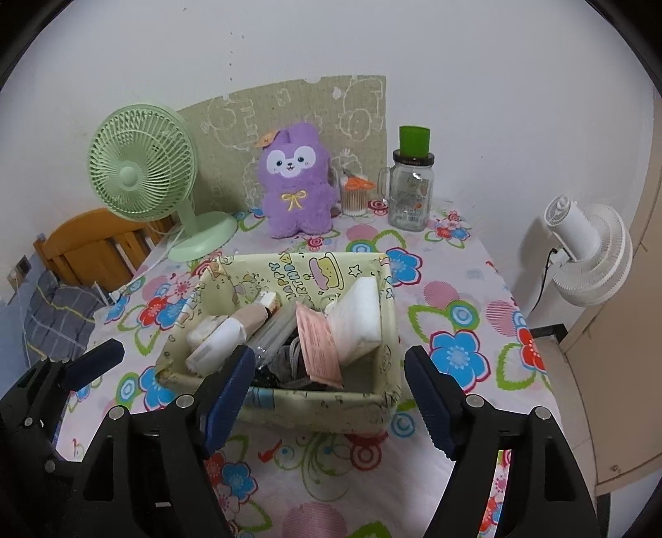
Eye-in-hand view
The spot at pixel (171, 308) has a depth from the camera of 0.35 m.
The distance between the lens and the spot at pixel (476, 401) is 0.07 m.
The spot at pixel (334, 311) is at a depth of 0.25 m.
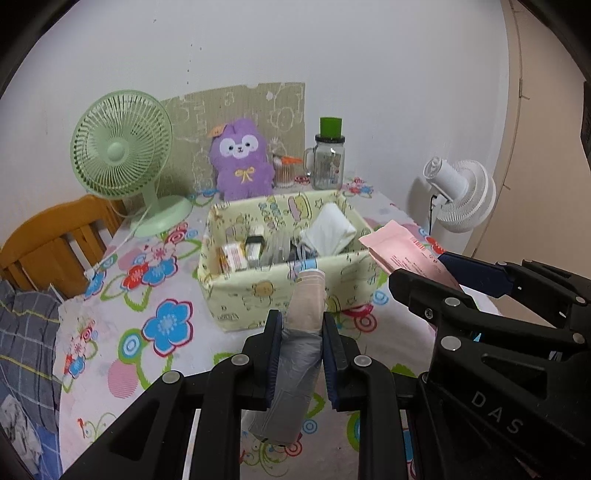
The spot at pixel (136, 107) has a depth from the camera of 0.24 m.
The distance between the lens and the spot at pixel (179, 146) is 0.48 m.
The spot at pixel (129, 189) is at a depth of 0.33 m.
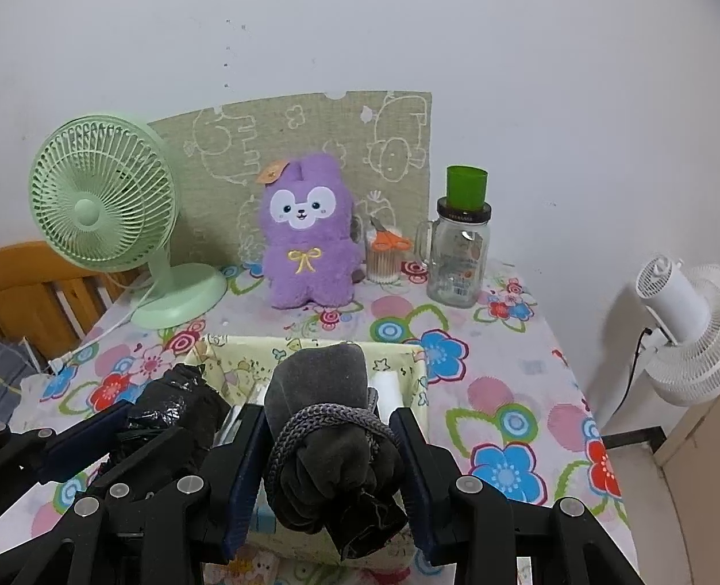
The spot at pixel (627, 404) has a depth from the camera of 0.84 m.
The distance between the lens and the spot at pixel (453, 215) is 0.41 m.
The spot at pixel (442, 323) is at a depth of 0.45 m.
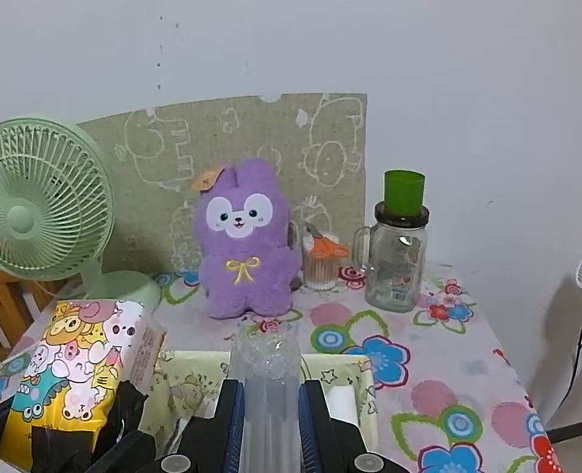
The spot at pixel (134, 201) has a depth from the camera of 0.58 m.
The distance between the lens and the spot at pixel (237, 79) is 0.50 m.
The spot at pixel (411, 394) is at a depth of 0.36 m.
